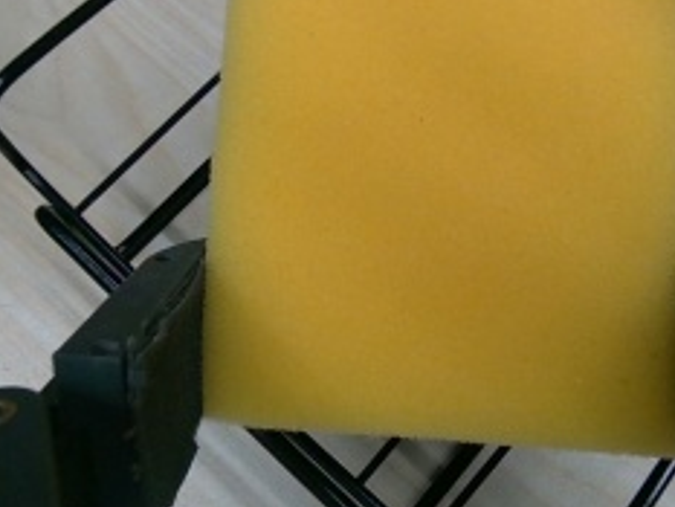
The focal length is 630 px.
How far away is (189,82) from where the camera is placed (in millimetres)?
195

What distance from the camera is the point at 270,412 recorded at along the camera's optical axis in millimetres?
88

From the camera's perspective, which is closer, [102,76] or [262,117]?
[262,117]

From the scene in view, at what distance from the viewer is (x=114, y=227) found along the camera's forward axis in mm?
184

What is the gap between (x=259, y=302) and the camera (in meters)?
0.089

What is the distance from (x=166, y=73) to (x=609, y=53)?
0.480ft

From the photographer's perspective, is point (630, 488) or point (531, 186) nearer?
point (531, 186)

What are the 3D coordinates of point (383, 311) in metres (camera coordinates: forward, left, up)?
(0.087, -0.007, -0.008)

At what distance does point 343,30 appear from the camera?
0.289 ft

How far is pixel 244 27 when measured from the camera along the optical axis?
90 mm

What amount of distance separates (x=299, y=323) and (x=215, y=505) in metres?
0.094

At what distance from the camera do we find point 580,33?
0.277 feet

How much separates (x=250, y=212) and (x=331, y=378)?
0.084 feet

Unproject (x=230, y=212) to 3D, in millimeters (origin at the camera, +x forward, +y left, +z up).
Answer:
(90, 15, 6)

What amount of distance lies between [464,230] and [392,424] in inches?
1.12

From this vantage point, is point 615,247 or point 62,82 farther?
point 62,82

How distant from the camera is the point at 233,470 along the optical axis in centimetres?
16.3

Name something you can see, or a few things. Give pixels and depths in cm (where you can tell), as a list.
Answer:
- black wire rack (102, 233)
- yellow sponge (450, 169): 8.6 cm
